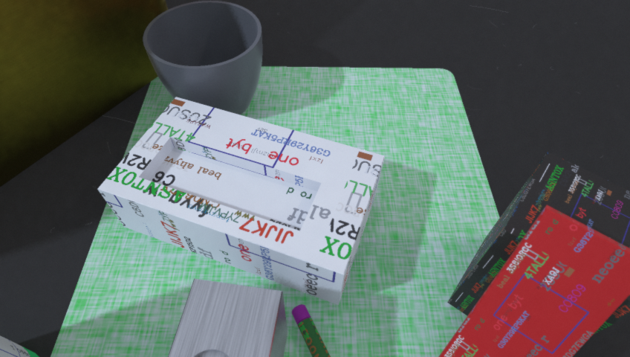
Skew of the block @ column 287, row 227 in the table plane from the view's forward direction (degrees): 71
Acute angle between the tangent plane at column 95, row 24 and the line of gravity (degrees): 0
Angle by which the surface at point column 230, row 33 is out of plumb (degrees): 8
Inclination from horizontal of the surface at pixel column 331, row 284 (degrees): 90
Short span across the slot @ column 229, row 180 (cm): 3.9
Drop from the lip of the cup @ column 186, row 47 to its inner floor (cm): 7.1
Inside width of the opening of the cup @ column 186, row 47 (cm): 9.0
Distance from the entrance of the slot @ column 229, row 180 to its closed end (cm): 1.1
